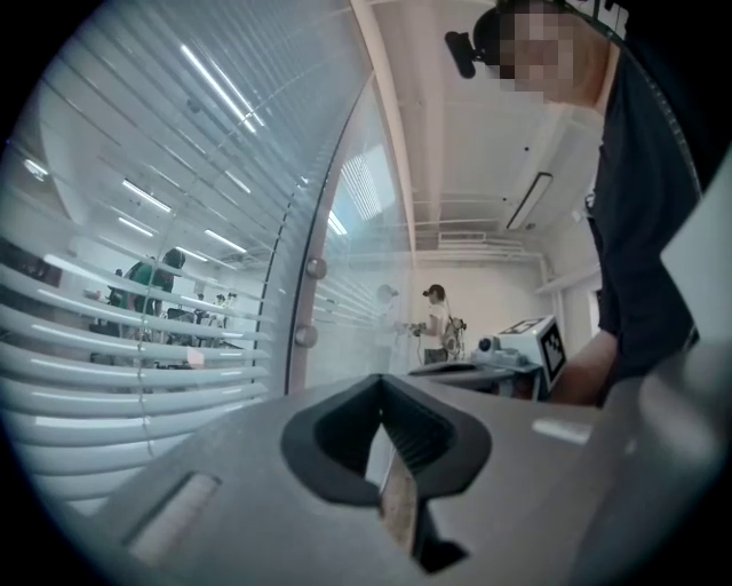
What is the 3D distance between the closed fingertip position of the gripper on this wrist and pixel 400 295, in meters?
1.283

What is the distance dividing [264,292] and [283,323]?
4.8 cm

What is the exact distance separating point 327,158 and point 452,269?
375.4 centimetres

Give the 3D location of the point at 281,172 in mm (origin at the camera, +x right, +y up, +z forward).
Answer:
(-123, 168, 199)

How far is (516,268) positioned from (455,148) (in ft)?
9.208

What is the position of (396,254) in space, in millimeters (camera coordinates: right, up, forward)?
(188, 262, 1193)

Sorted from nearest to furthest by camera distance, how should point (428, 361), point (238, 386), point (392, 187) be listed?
point (238, 386)
point (392, 187)
point (428, 361)

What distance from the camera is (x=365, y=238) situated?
1.798ft

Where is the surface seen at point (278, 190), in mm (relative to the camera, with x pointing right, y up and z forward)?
(-124, 138, 199)

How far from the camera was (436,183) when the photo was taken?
2373 millimetres

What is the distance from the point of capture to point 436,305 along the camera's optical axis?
1920 mm

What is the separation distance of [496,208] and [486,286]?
5.095ft

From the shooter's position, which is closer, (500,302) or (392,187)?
(392,187)

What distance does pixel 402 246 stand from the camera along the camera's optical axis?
1487 mm

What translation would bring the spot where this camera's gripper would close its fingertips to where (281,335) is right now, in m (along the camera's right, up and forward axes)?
(-0.123, -0.005, 0.099)

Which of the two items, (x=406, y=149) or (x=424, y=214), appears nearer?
(x=406, y=149)

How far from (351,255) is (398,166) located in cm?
118.2

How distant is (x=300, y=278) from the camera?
235mm

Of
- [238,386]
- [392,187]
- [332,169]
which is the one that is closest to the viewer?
[238,386]

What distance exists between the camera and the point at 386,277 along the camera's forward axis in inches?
33.29

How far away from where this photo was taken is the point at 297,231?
238 mm

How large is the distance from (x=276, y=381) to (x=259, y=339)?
6.2cm

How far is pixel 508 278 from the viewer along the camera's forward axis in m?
3.087

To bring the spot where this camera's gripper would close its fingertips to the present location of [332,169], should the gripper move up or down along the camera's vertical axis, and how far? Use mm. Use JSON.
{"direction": "up", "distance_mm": 292}

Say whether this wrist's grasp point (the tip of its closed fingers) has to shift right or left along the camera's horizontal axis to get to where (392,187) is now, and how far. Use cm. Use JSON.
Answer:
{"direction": "right", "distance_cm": 16.3}

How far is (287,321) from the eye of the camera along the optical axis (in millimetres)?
219

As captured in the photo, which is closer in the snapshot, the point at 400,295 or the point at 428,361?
the point at 400,295
